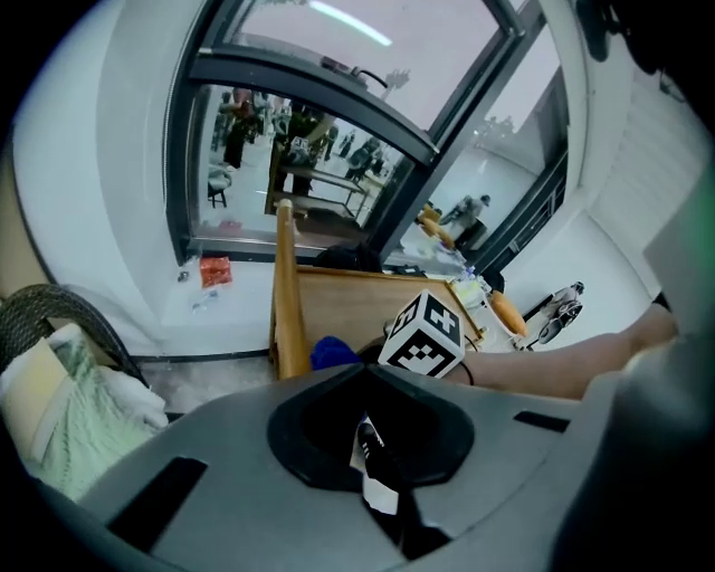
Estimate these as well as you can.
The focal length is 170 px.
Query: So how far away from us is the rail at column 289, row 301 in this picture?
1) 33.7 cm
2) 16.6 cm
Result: 2
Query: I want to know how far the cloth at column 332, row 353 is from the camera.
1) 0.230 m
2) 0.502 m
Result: 1
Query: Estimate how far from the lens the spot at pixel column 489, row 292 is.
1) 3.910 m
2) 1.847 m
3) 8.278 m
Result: 2
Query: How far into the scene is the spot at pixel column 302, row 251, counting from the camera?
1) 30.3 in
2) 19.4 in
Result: 1
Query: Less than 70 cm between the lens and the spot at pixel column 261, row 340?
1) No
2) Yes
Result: 2
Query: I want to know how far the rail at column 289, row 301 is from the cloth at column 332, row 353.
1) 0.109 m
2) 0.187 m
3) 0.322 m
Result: 1
